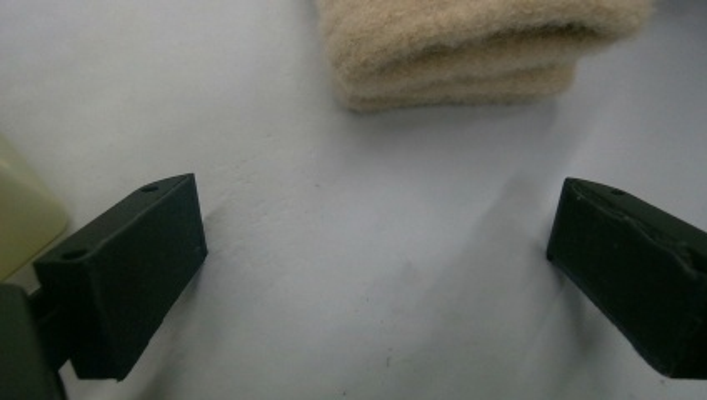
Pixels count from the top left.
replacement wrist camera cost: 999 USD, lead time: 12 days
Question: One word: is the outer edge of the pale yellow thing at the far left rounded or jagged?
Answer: Rounded

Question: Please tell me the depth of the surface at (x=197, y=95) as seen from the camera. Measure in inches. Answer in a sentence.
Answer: It's 4.6 in away.

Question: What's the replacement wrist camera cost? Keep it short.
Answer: 999 USD

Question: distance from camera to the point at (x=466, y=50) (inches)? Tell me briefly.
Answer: 3.6 in or so.

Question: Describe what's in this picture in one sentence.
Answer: Two black gripper fingers are open over a white surface, with a folded tan fuzzy cloth-like item at the top and part of a pale yellow object at the left edge.

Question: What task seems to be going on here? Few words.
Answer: Possibly reaching for the folded fabric

